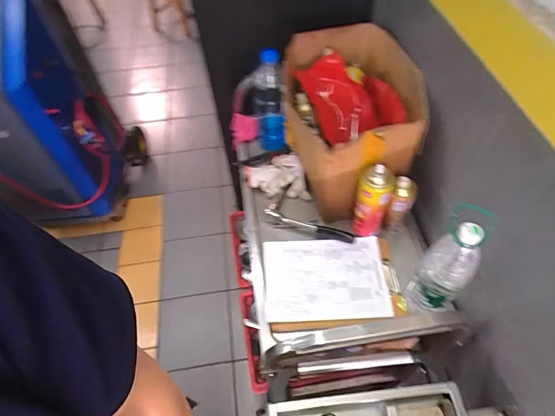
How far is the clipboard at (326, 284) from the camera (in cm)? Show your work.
Opposite edges: (264, 289), (398, 283)
True size ~ 32.8 cm
Size in pixels = sqrt((398 - 264)**2 + (289 - 283)**2) = 134 px
Focal length ~ 370 px
Distance = focal length * true size / size in pixels = 370 * 32.8 / 134 = 90.6 cm
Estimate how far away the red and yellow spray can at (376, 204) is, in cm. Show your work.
Opposite edges: (383, 164), (360, 237)
True size ~ 18.3 cm
Size in pixels = sqrt((383 - 360)**2 + (237 - 164)**2) = 77 px
Distance = focal length * true size / size in pixels = 370 * 18.3 / 77 = 87.9 cm
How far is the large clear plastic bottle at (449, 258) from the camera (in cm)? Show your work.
Opposite edges: (478, 206), (423, 312)
True size ~ 23.5 cm
Size in pixels = sqrt((478 - 423)**2 + (312 - 206)**2) = 119 px
Distance = focal length * true size / size in pixels = 370 * 23.5 / 119 = 73.1 cm
